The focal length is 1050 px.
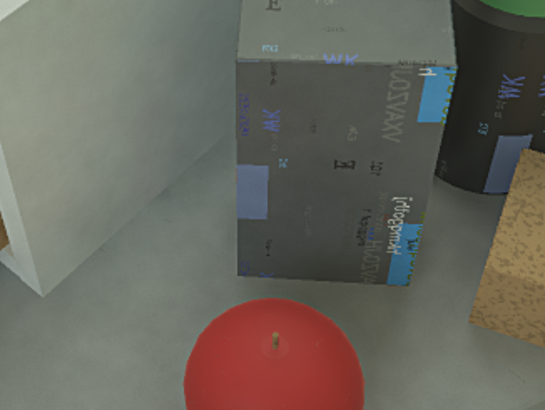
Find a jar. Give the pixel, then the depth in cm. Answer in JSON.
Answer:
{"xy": [520, 32], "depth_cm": 49.9}

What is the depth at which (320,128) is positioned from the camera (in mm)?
467

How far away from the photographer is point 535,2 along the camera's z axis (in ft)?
1.599

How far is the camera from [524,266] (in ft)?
1.682

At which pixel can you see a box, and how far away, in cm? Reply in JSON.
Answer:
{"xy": [338, 117], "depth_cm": 46.1}

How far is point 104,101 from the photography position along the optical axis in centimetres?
50.2
